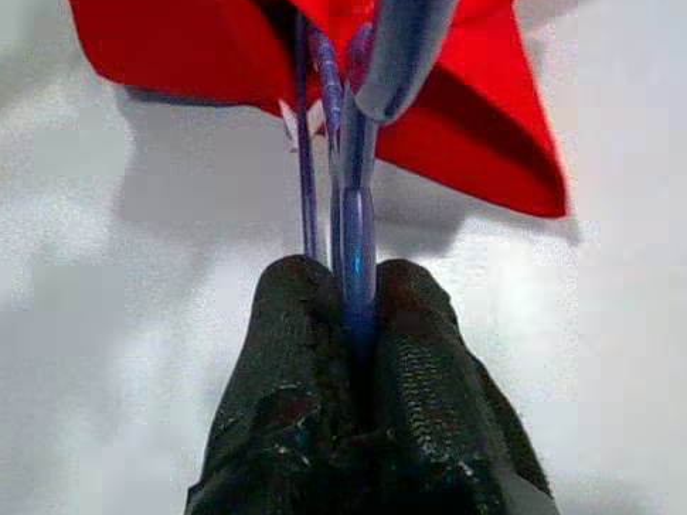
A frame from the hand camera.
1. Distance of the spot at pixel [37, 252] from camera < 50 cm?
Yes.
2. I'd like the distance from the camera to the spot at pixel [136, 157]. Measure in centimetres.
Roughly 27.1 cm.
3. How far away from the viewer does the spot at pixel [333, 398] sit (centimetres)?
That's 6.4 cm.
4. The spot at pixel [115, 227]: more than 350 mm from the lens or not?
No.
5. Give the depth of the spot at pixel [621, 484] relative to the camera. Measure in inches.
Roughly 6.0 in.
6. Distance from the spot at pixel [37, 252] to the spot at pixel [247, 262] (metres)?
Somewhere around 0.119 m.
